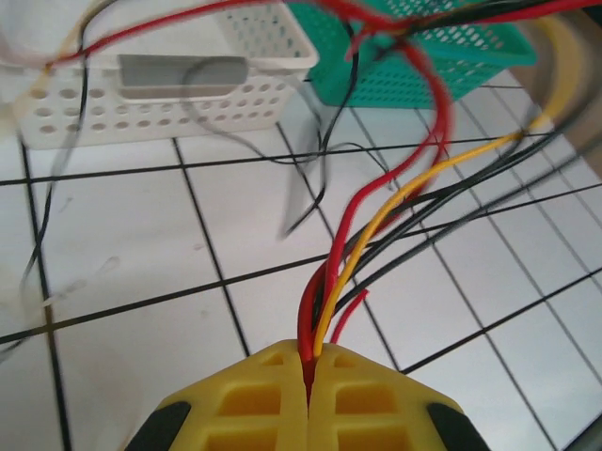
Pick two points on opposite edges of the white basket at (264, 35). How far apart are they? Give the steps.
Actual size ≈ 15.4 cm
Edge pixels: (90, 86), (316, 60)
Size in the image = √((316 − 90)² + (86 − 60)²) = 227 px
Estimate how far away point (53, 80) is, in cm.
20.1
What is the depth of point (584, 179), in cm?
52.9
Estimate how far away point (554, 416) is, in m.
0.294
